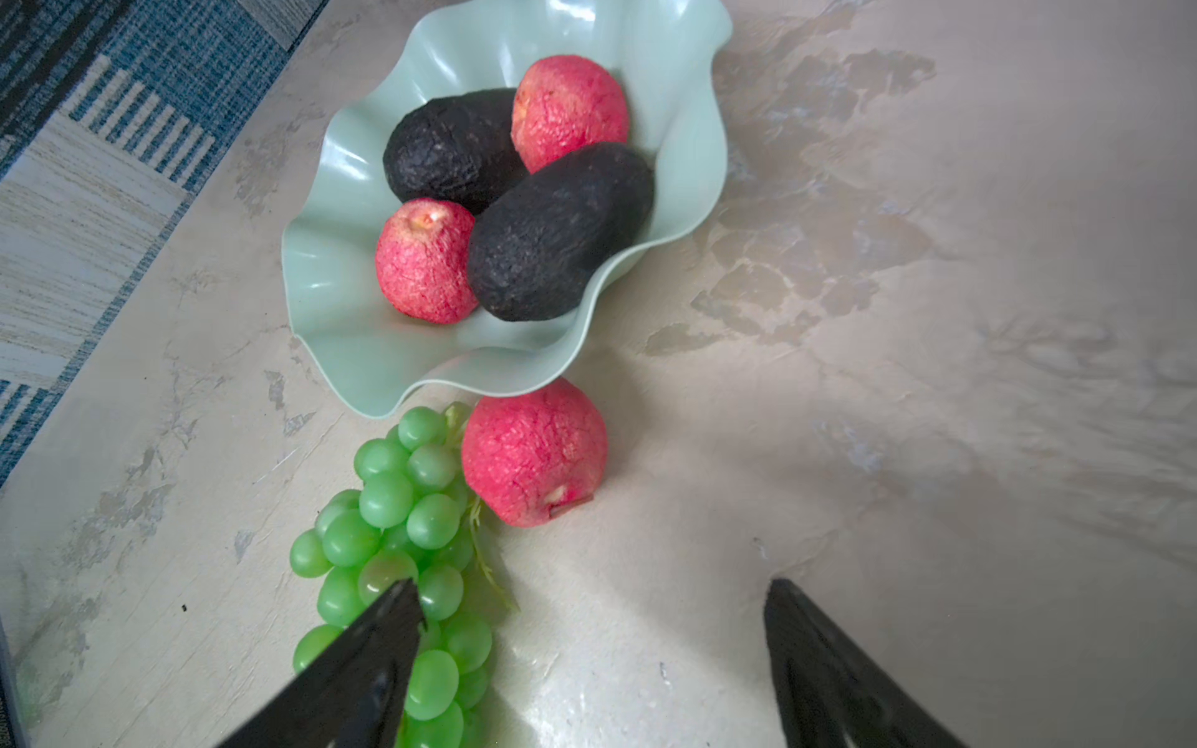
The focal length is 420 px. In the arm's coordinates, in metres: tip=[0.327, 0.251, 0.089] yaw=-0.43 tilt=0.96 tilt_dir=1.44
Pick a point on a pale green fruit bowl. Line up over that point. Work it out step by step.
Pale green fruit bowl: pixel (475, 42)
Spot straight below the gripper: (665, 594)
Gap right in the image ≈ -0.077 m
Gap up in the image ≈ 0.271 m
Image right, in the arm's axes = (cos(yaw), sin(yaw)) = (cos(-0.43), sin(-0.43)) = (0.909, -0.417)
Image up, in the arm's axes = (-sin(yaw), cos(yaw)) = (0.417, 0.909)
Move = gap right × image right + gap up × image up = -0.077 × (0.909, -0.417) + 0.271 × (0.417, 0.909) = (0.043, 0.278) m
Goal = tip + move = (0.327, 0.251) + (0.043, 0.278) = (0.370, 0.529) m
Length of the move = √(0.043² + 0.278²) = 0.281 m
Lined up before the move (within 0.02 m)? 0.281 ≥ 0.02, so no
